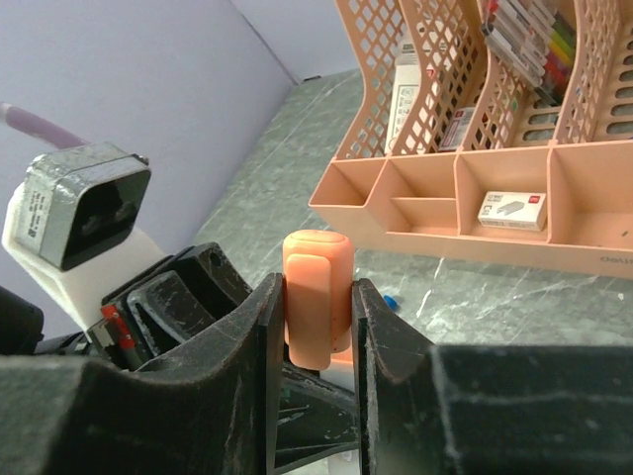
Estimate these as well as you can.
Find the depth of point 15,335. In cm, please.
20 centimeters or so.

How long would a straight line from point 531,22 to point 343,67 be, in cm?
Somewhere around 46 centimeters.

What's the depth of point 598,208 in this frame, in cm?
35 centimeters from the camera.

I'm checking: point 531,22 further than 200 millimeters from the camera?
Yes.

